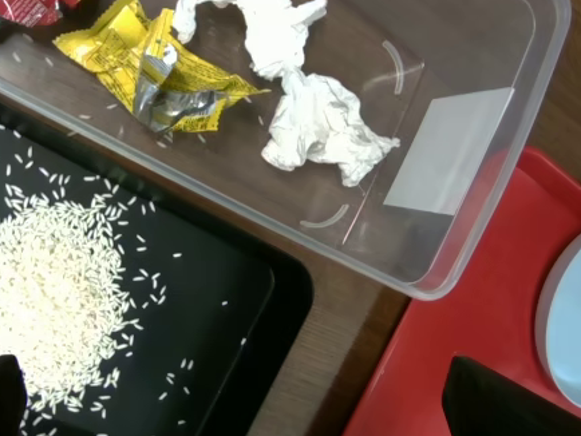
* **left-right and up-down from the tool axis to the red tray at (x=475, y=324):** Right 19.5 cm and down 15.7 cm.
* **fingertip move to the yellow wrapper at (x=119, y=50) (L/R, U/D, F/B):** Left 6.7 cm, up 5.3 cm and forward 19.4 cm.
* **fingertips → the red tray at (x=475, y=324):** 32.8 cm.
